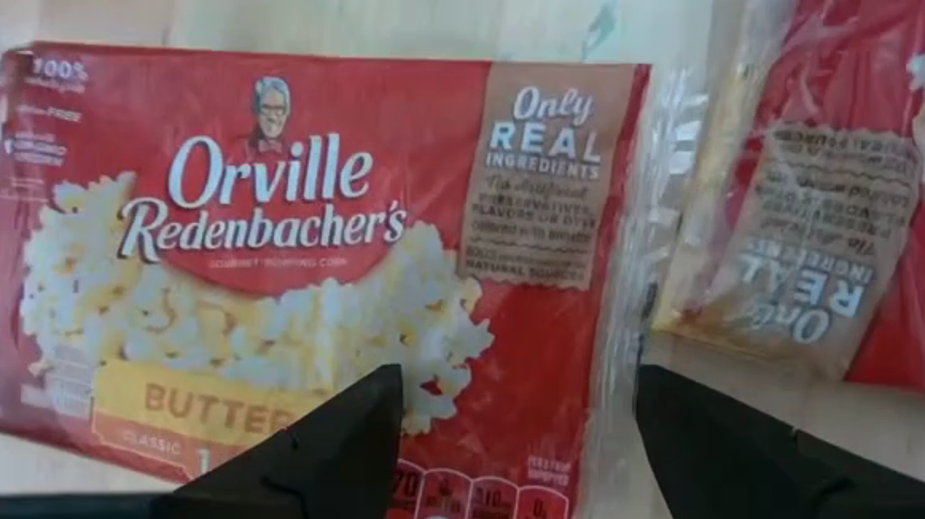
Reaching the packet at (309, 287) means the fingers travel 4 centimetres left, 2 centimetres up and 0 centimetres forward.
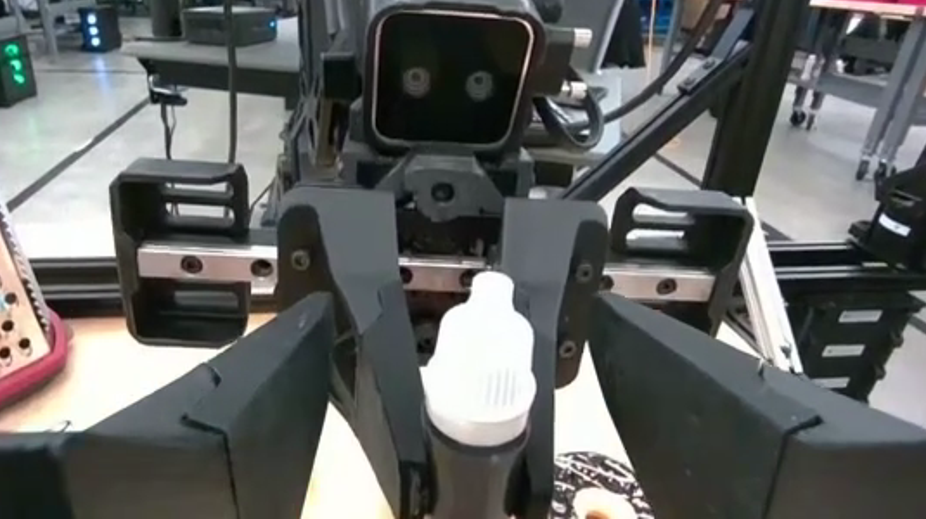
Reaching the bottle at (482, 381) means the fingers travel 0 centimetres right, 0 centimetres down and 2 centimetres back.
